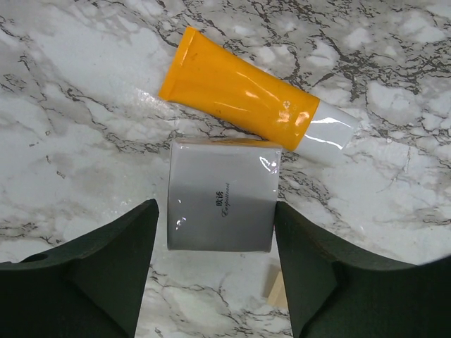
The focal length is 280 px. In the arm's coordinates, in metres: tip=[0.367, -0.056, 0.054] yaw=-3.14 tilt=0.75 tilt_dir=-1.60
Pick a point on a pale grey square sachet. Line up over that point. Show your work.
Pale grey square sachet: at (224, 179)
Where the gripper would land: (215, 207)
Offset right in the image ≈ 0.005 m
Offset up in the image ≈ 0.016 m
Image right, in the arm's axes = (cos(yaw), sin(yaw)) = (cos(-3.14), sin(-3.14)) = (-1.000, -0.002)
Image up, in the arm's axes = (-sin(yaw), cos(yaw)) = (0.002, -1.000)
Move = offset right × image right + offset up × image up = 0.005 × (-1.000, -0.002) + 0.016 × (0.002, -1.000) = (-0.005, -0.016) m
Target = tip + move = (0.367, -0.056) + (-0.005, -0.016) = (0.362, -0.072) m
Distance to move = √((-0.005)² + (-0.016)²) = 0.017 m
Lined up before moving (within 0.02 m)? 0.017 < 0.02, so yes
